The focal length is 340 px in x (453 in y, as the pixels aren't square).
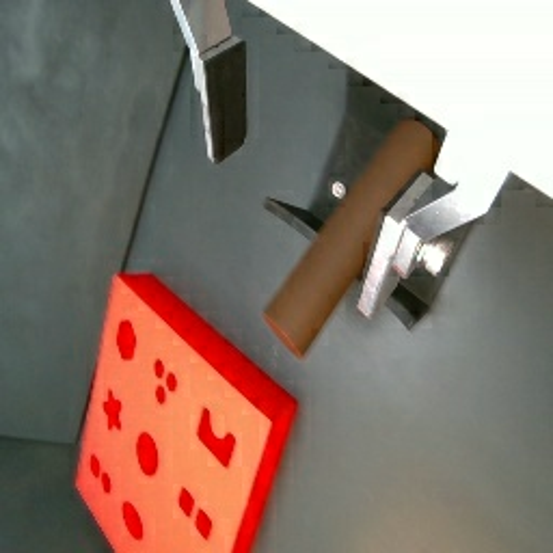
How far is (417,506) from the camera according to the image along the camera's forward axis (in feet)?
0.873

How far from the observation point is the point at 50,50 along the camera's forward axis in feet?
1.163

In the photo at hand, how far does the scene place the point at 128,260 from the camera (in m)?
0.449

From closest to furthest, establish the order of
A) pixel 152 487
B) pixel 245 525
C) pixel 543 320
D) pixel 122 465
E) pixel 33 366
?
pixel 543 320, pixel 245 525, pixel 152 487, pixel 122 465, pixel 33 366

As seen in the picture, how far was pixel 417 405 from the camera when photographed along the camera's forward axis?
0.869 ft

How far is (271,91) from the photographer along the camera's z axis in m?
0.331

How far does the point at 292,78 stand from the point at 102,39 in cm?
21.3

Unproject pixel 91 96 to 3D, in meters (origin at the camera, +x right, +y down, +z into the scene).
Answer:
(-0.200, -0.154, 0.375)

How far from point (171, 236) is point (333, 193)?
0.211 m

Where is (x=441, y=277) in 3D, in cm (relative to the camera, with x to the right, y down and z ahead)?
(12.7, -0.1, 24.9)

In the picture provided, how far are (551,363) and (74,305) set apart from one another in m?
0.503

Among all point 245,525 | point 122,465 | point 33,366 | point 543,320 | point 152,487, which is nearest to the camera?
point 543,320

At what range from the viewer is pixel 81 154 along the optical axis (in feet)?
1.288

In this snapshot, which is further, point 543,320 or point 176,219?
point 176,219

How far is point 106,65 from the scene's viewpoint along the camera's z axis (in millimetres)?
369

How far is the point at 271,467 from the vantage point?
31.5 centimetres

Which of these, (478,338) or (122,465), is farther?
(122,465)

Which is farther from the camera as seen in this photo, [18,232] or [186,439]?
[18,232]

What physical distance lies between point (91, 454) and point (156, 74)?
0.354 m

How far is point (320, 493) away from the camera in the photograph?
0.310m

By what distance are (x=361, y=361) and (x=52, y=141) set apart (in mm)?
380

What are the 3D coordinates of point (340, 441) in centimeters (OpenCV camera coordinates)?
(6.2, 10.8, 29.9)

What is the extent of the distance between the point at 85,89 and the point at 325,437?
37.4cm
